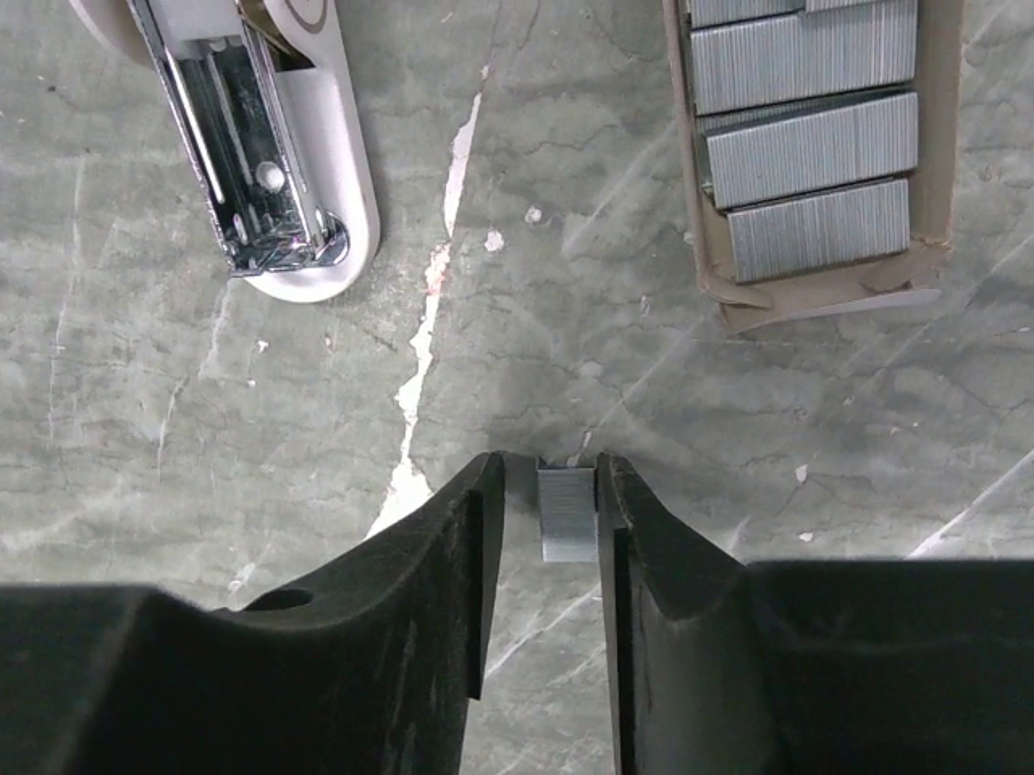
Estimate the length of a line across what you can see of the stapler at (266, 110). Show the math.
Actual size ≈ 2.8 cm
Opposite edges: (190, 155), (346, 64)
Size in the image = sqrt((346 - 190)^2 + (155 - 64)^2) = 181 px
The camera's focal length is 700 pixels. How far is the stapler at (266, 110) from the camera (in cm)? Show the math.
Distance from the camera = focal length * actual size / size in the image = 700 * 2.8 / 181 = 10.8 cm
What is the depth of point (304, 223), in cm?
11.4
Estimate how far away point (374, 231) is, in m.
0.12
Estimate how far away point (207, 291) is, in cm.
13.5
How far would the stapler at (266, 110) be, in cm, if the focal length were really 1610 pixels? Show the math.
Distance from the camera = focal length * actual size / size in the image = 1610 * 2.8 / 181 = 24.9 cm
